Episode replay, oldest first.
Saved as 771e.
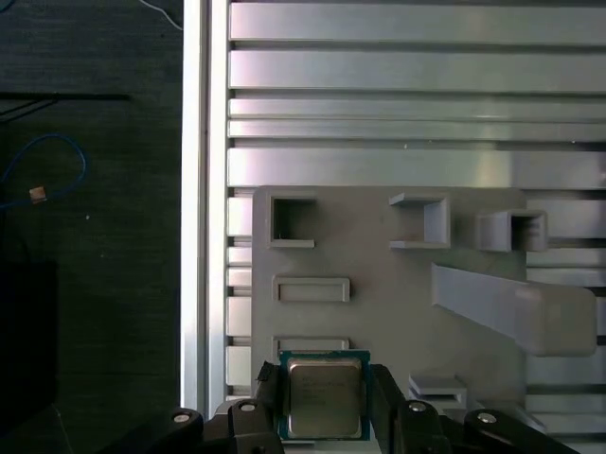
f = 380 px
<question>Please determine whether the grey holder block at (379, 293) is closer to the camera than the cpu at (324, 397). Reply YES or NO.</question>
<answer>NO.</answer>
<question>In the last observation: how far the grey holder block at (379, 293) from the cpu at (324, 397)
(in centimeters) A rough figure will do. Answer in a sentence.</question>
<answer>My estimate is 16 centimeters.</answer>
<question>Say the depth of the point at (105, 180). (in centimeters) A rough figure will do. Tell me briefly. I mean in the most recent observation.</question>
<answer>115 centimeters, roughly.</answer>
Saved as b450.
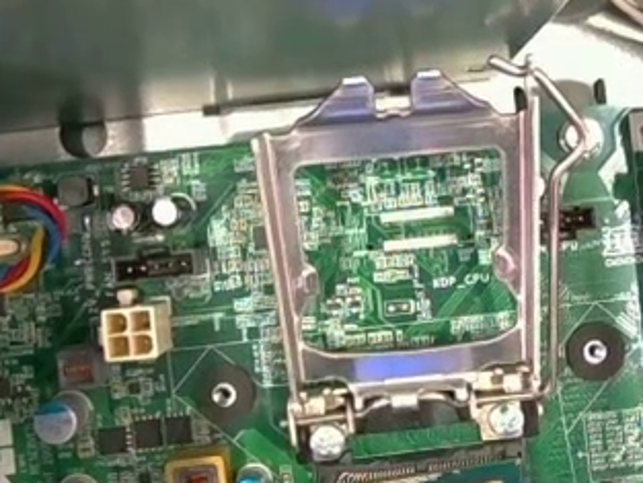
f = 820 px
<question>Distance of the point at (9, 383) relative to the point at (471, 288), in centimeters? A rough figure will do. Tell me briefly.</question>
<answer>Straight line: 9 centimeters.</answer>
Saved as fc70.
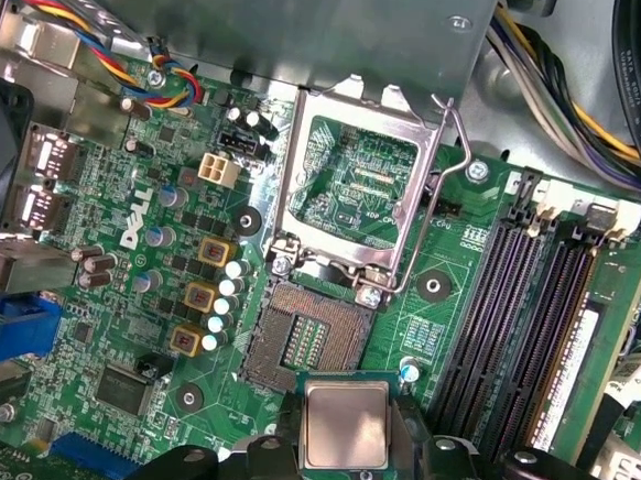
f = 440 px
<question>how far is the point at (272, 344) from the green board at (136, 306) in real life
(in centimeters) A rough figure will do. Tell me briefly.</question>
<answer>About 6 centimeters, straight-line.</answer>
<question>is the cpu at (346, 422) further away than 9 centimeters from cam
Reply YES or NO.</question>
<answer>YES.</answer>
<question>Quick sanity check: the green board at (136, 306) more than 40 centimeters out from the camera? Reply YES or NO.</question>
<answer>NO.</answer>
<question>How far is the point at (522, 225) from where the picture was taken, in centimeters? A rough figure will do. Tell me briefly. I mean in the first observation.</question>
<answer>About 28 centimeters.</answer>
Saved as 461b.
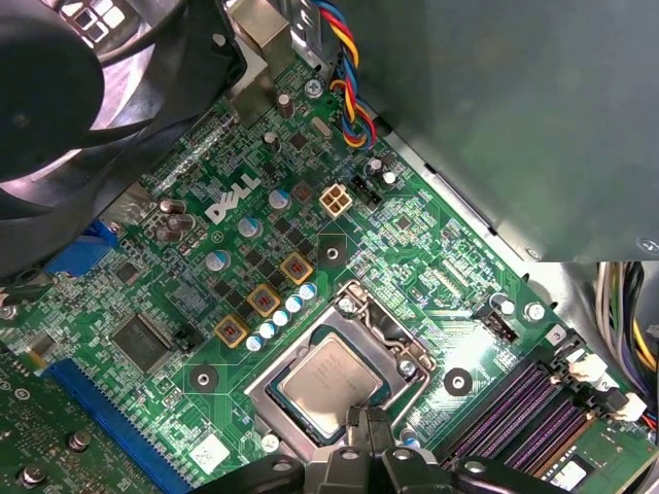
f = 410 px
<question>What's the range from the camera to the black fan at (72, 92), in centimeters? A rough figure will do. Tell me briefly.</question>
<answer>Looks like 8 centimeters.</answer>
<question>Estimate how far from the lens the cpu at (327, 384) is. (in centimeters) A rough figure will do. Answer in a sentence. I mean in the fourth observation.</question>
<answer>I'd estimate 16 centimeters.</answer>
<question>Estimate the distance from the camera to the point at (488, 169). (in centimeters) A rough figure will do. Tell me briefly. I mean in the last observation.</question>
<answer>Estimated at 14 centimeters.</answer>
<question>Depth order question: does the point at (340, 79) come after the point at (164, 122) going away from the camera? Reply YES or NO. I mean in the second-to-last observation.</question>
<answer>NO.</answer>
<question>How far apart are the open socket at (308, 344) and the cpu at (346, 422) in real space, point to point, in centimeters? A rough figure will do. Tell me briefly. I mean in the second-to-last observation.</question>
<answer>approx 3 centimeters</answer>
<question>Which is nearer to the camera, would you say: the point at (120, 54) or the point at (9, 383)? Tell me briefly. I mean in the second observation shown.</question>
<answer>The point at (120, 54).</answer>
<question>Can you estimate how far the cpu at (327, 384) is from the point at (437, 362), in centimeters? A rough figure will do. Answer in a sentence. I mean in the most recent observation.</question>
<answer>My estimate is 5 centimeters.</answer>
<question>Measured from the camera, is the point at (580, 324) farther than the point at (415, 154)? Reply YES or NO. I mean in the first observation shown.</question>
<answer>NO.</answer>
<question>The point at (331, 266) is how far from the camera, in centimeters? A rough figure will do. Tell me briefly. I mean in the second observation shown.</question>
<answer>About 16 centimeters from the camera.</answer>
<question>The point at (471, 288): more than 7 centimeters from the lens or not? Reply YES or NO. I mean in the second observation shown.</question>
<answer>YES.</answer>
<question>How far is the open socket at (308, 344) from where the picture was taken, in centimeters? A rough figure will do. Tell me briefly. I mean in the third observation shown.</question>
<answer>Looks like 16 centimeters.</answer>
